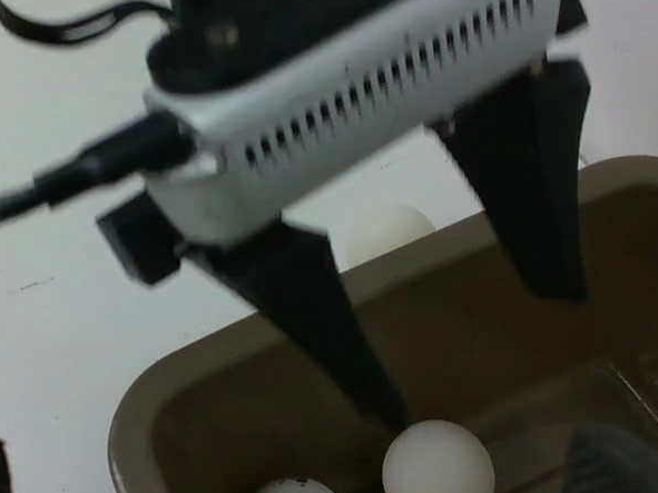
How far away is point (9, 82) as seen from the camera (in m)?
0.53

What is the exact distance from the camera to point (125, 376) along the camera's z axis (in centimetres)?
42.9

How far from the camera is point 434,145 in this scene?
1.629 ft

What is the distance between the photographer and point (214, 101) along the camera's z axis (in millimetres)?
181

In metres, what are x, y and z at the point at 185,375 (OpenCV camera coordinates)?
(-0.046, 0.041, 0.321)

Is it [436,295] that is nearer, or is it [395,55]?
[395,55]

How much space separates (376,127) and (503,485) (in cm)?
23.4

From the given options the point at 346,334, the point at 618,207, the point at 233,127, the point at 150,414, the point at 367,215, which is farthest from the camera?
the point at 367,215

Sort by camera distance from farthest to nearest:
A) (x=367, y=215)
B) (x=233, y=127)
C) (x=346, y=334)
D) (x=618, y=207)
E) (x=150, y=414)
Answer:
(x=367, y=215) > (x=618, y=207) > (x=150, y=414) > (x=346, y=334) > (x=233, y=127)

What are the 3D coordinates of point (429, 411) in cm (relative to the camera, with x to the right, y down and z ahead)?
(3.8, 6.4, 39.5)

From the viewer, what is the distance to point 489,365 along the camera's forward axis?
0.39 m

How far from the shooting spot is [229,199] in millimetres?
190

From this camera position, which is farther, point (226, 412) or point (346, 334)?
point (226, 412)

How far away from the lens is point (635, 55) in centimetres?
43.0

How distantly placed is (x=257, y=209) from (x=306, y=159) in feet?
0.04

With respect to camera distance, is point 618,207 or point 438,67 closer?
point 438,67

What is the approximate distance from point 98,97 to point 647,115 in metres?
0.27

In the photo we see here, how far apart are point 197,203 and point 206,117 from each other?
0.064 feet

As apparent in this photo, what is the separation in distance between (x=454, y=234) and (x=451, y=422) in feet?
0.31

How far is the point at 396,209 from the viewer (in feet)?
1.42

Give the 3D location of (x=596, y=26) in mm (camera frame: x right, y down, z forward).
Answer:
(115, -95, 448)

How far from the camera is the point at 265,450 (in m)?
0.36

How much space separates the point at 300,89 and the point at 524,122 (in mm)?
88
